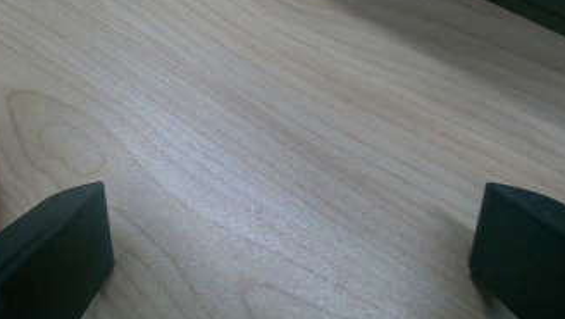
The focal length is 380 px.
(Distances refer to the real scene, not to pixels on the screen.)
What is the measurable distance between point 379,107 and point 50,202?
87 mm

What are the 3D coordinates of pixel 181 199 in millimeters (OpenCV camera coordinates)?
(-26, 10, 94)

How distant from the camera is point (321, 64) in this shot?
0.117 m

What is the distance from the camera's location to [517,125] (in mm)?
110

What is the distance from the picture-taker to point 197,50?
0.118 metres

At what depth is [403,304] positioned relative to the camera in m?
0.085

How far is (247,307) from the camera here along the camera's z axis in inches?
3.25

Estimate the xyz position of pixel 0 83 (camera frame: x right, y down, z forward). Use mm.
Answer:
(-86, -23, 109)

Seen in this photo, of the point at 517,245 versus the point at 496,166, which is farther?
the point at 496,166

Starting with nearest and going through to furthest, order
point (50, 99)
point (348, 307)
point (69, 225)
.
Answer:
point (69, 225) → point (348, 307) → point (50, 99)

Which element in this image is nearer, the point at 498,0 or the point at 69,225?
the point at 69,225

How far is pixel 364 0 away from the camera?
13.2 centimetres

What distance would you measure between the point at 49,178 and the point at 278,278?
6.6 cm

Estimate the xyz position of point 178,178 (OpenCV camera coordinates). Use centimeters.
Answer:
(-2.7, 0.5, 9.7)

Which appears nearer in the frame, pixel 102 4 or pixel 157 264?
pixel 157 264

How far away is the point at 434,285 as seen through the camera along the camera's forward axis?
0.286 feet

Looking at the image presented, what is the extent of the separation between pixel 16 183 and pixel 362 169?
0.301 feet

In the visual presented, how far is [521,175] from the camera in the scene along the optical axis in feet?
0.335

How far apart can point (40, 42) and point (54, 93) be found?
0.93 inches

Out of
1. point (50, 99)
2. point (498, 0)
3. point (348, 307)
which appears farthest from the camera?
point (498, 0)

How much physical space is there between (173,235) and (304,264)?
3.2cm

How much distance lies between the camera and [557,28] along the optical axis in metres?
0.126

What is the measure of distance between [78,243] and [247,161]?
0.154 ft
